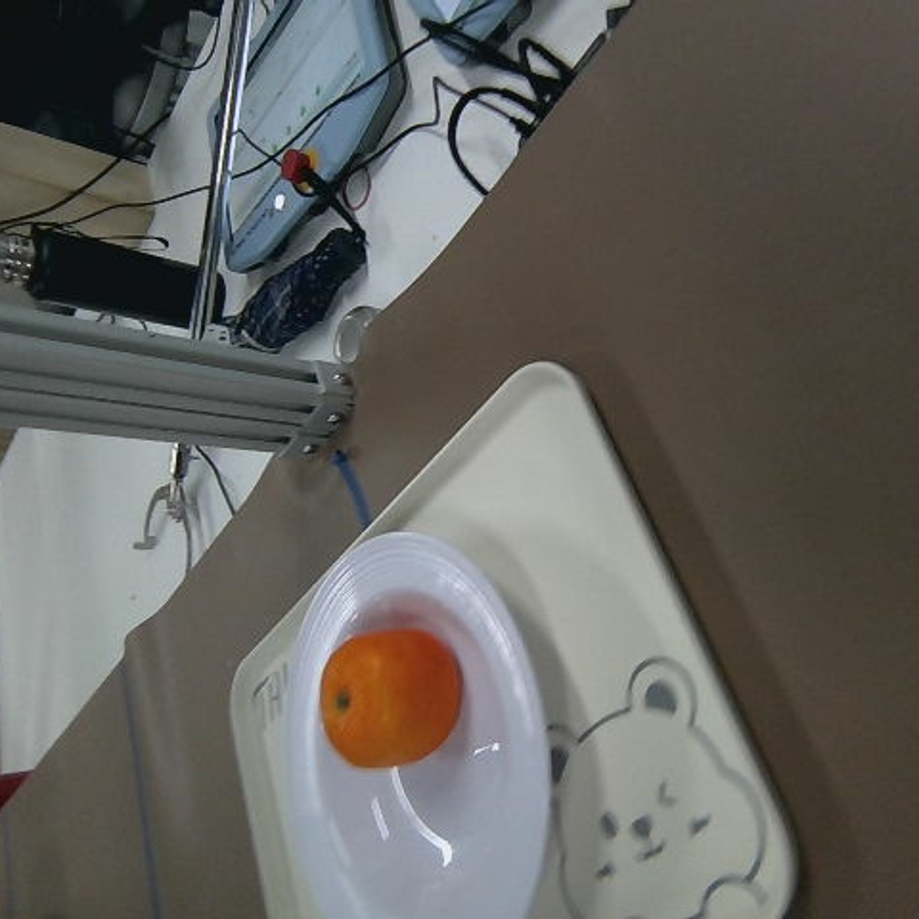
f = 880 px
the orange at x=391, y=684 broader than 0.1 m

No

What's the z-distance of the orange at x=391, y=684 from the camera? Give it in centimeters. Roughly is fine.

43 cm

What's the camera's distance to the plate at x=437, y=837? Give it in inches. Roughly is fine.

19 in

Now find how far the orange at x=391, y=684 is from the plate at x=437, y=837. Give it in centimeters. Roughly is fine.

10 cm

